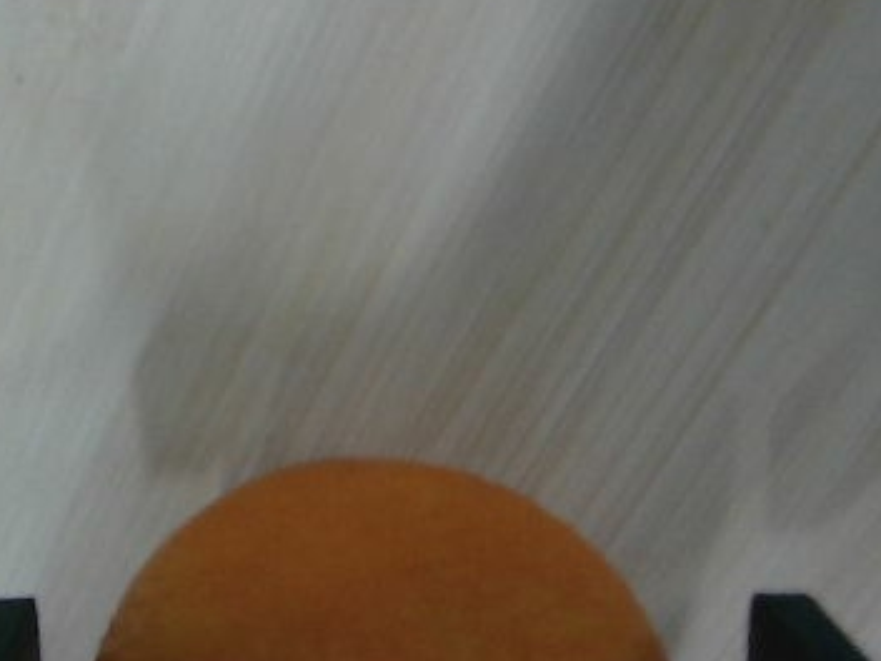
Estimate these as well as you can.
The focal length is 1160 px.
Determine the left-right offset of the orange from the fingertips.
0.5 centimetres to the left
